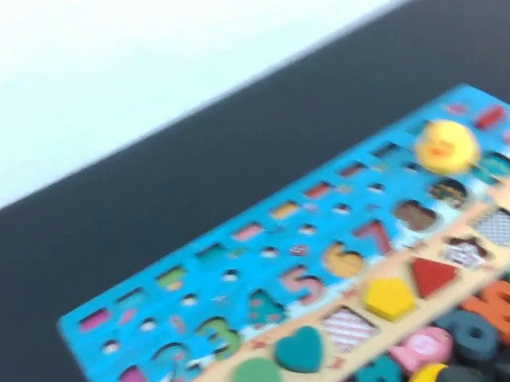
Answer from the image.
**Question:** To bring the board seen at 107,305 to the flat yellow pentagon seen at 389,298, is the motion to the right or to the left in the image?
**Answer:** right

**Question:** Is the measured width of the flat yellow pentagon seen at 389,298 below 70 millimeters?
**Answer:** yes

